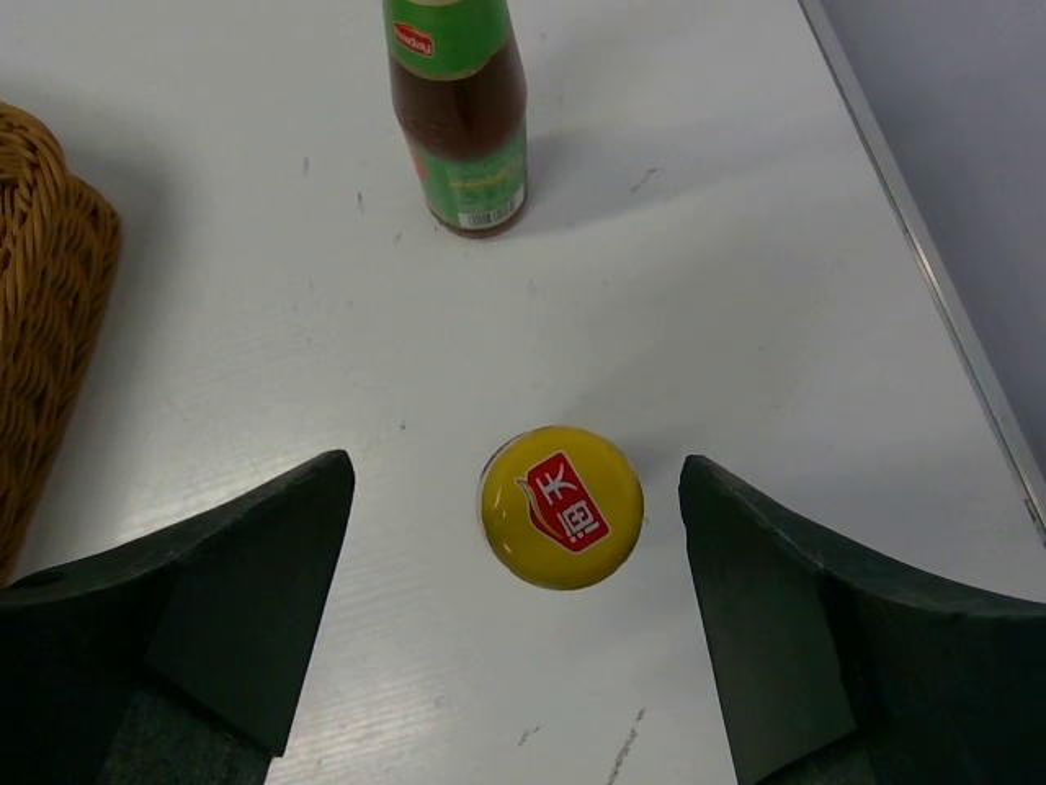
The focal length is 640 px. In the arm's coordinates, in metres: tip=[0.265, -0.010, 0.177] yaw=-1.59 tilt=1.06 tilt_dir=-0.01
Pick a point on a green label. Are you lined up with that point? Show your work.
Green label: at (442, 40)
Where the gripper would land if lowered straight down: (537, 491)
Gap right in the picture ≈ -0.025 m
Gap up in the picture ≈ 0.134 m
Picture right, in the arm's axes = (cos(yaw), sin(yaw)) = (cos(-1.59), sin(-1.59)) = (-0.019, -1.000)
Picture up, in the arm's axes = (-sin(yaw), cos(yaw)) = (1.000, -0.019)
Move = gap right × picture right + gap up × picture up = -0.025 × (-0.019, -1.000) + 0.134 × (1.000, -0.019) = (0.134, 0.022) m
Target = tip + move = (0.265, -0.010) + (0.134, 0.022) = (0.399, 0.012) m
Length of the move = √(0.134² + 0.022²) = 0.136 m
Lined up (within 0.02 m)? 0.136 ≥ 0.02, so no
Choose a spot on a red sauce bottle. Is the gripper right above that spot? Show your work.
Red sauce bottle: at (460, 85)
Where the gripper would land if lowered straight down: (537, 491)
Gap right in the picture ≈ -0.022 m
Gap up in the picture ≈ 0.131 m
Picture right, in the arm's axes = (cos(yaw), sin(yaw)) = (cos(-1.59), sin(-1.59)) = (-0.019, -1.000)
Picture up, in the arm's axes = (-sin(yaw), cos(yaw)) = (1.000, -0.019)
Move = gap right × picture right + gap up × picture up = -0.022 × (-0.019, -1.000) + 0.131 × (1.000, -0.019) = (0.131, 0.020) m
Target = tip + move = (0.265, -0.010) + (0.131, 0.020) = (0.396, 0.010) m
Length of the move = √(0.131² + 0.020²) = 0.133 m
Lined up (within 0.02 m)? 0.133 ≥ 0.02, so no
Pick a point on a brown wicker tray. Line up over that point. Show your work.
Brown wicker tray: at (59, 229)
Where the gripper would land if lowered straight down: (537, 491)
Gap right in the picture ≈ -0.213 m
Gap up in the picture ≈ 0.114 m
Picture right, in the arm's axes = (cos(yaw), sin(yaw)) = (cos(-1.59), sin(-1.59)) = (-0.019, -1.000)
Picture up, in the arm's axes = (-sin(yaw), cos(yaw)) = (1.000, -0.019)
Move = gap right × picture right + gap up × picture up = -0.213 × (-0.019, -1.000) + 0.114 × (1.000, -0.019) = (0.118, 0.211) m
Target = tip + move = (0.265, -0.010) + (0.118, 0.211) = (0.383, 0.201) m
Length of the move = √(0.118² + 0.211²) = 0.242 m
Already lined up (within 0.02 m)? 0.242 ≥ 0.02, so no
